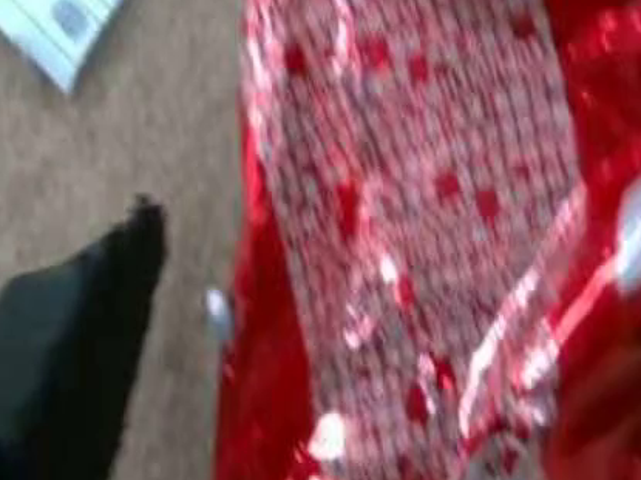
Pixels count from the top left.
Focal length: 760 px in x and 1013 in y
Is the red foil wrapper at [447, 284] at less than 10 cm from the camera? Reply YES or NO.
YES

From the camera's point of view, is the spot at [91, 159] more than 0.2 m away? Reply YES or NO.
NO

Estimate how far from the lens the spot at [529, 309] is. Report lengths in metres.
~0.074 m

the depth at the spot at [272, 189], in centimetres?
~7.9 cm

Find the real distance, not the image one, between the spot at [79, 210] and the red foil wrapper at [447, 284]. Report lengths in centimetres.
~9.5 cm

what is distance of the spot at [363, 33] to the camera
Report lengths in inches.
~3.1 in

